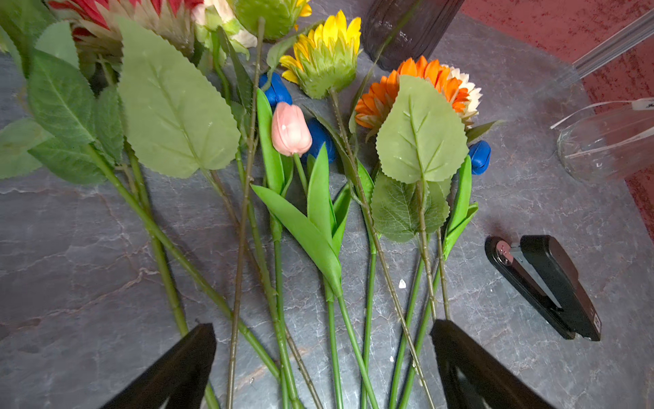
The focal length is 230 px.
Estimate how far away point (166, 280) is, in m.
0.165
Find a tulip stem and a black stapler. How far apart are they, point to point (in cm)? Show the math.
Tulip stem: at (296, 156), depth ~ 20.5 cm
Black stapler: at (566, 308), depth ~ 26.5 cm
Offset in the image plane ~ 34.2 cm
Depth offset = 26.5 - 20.5 = 6.0 cm
Total distance = sqrt(offset in the image plane**2 + depth offset**2) = sqrt(34.2**2 + 6.0**2) = 34.7 cm
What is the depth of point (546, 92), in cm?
48.1
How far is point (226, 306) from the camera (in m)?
0.168
